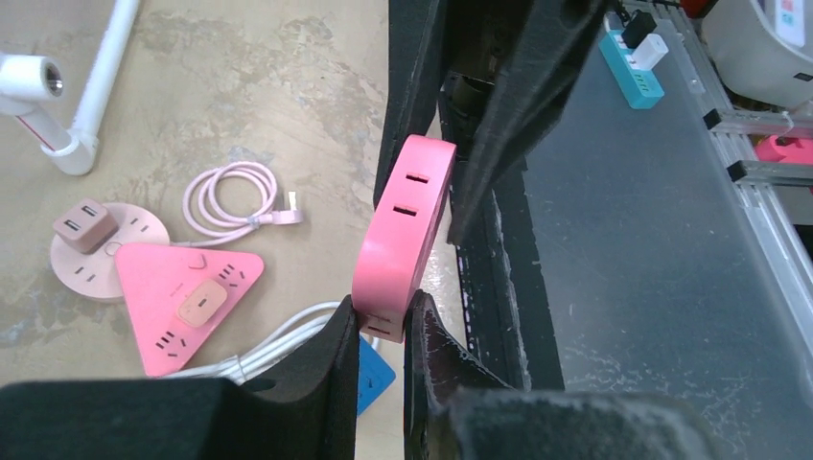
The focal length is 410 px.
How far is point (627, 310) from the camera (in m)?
0.547
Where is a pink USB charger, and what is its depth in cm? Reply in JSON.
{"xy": [396, 246], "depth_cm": 11.8}
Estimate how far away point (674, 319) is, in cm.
55.7
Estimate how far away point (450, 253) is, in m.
0.533
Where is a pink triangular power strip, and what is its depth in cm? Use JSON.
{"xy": [184, 283], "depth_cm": 40.3}
